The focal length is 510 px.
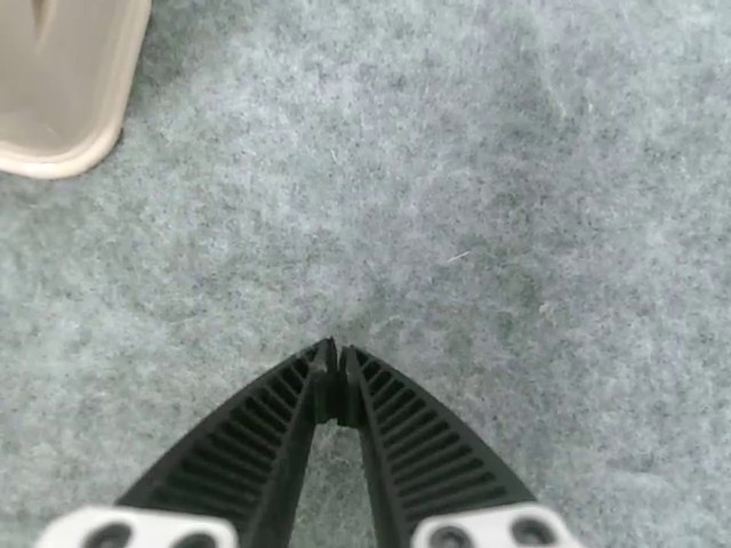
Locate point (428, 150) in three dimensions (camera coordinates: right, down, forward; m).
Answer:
(0.016, -0.039, 0.163)

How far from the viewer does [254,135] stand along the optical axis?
154 millimetres

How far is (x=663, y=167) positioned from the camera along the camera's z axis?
175 mm

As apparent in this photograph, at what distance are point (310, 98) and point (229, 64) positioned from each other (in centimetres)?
2.6

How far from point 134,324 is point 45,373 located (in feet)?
0.082

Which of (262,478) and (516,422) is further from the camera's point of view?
(516,422)

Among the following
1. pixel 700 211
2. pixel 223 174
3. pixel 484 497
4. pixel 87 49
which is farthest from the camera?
pixel 700 211

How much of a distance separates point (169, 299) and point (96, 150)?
46mm

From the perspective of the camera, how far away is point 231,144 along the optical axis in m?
0.152

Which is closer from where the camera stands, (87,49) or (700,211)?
(87,49)

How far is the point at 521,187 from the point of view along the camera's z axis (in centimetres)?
16.6

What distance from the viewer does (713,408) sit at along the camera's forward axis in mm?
167

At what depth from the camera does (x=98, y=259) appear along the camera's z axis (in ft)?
0.464

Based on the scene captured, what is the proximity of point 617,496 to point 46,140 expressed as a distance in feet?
0.624

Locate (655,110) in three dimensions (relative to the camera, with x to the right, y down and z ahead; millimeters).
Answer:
(95, -56, 177)

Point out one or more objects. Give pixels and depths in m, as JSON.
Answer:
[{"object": "basket", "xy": [63, 93], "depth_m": 0.126}]

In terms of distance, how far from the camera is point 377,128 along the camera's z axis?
0.161 m

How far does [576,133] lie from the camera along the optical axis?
0.171 meters
